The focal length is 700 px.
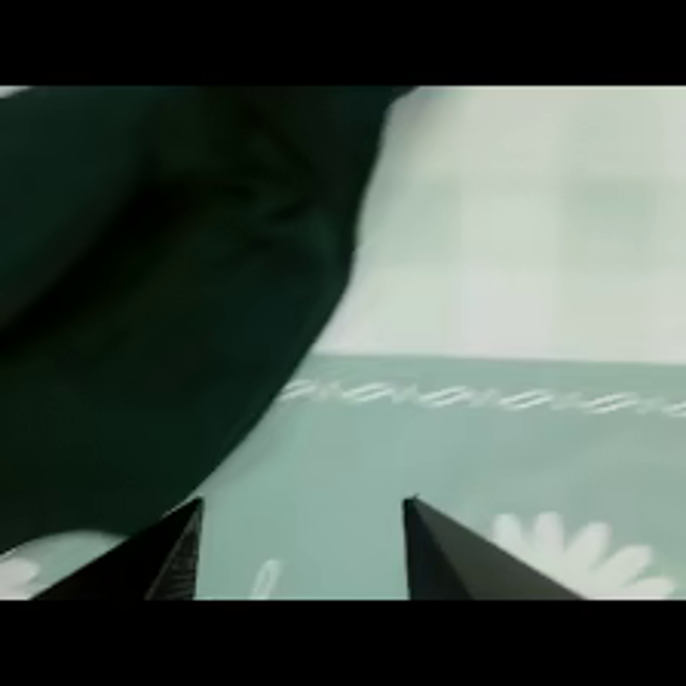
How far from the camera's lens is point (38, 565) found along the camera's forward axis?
37.2cm

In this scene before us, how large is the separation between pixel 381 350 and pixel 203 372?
84 mm

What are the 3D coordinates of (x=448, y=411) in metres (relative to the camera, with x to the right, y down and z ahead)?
(0.070, 0.014, 0.325)

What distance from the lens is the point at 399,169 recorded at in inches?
11.84

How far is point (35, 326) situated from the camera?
1.097 feet

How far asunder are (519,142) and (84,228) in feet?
0.632

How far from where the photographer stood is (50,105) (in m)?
0.302

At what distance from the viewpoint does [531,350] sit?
0.314m

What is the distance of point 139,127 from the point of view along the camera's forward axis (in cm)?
30.2

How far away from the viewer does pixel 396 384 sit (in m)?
0.324

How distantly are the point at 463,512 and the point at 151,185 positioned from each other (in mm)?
209

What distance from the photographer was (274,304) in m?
0.319

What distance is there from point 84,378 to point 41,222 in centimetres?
7.5

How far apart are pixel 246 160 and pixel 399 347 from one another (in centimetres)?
10.7

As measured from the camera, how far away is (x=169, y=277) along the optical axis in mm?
322

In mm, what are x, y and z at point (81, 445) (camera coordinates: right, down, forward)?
(-108, 32, 350)

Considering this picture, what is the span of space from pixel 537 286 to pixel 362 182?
8.9 cm

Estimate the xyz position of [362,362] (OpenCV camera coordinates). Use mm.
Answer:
(30, -8, 324)
